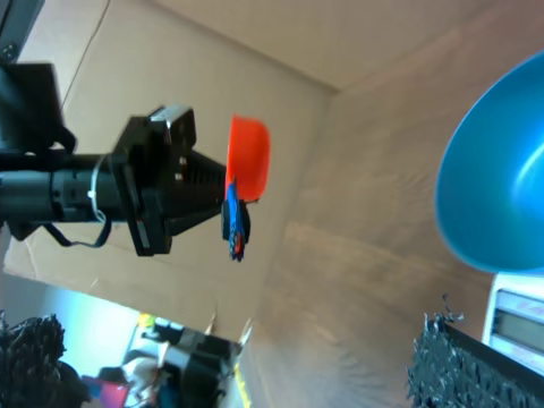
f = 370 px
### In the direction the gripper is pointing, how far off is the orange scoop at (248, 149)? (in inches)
6.6 inches along the approach axis.

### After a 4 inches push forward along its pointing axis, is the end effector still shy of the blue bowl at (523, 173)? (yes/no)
Yes.

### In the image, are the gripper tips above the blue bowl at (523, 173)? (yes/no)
No.

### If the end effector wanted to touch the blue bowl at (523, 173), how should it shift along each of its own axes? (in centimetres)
You'd move 24.4 centimetres right, 3.9 centimetres down and 23.0 centimetres forward.

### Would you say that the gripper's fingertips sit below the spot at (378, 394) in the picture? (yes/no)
No.

